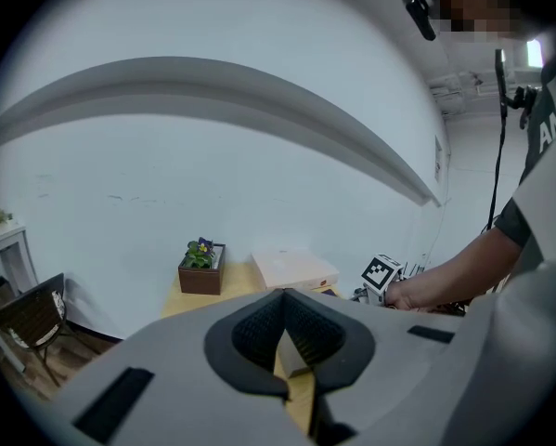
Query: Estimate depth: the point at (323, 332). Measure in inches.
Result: 2.6 inches.
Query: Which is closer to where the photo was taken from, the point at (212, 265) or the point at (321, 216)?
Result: The point at (212, 265).
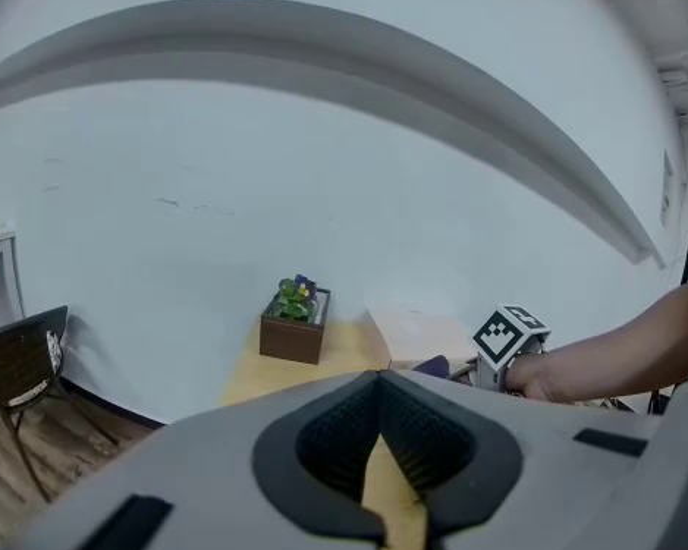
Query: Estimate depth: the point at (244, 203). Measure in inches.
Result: 21.3 inches.
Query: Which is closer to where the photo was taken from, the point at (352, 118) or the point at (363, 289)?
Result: The point at (352, 118).
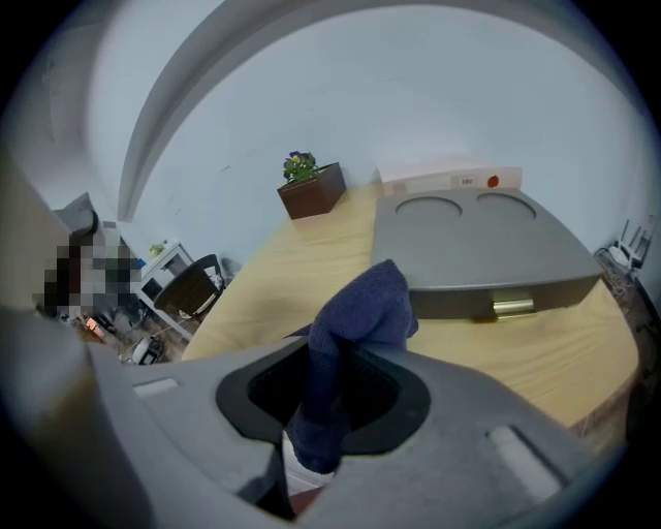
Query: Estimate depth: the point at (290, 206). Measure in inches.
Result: 16.1 inches.
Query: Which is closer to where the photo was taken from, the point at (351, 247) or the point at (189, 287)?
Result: The point at (351, 247).
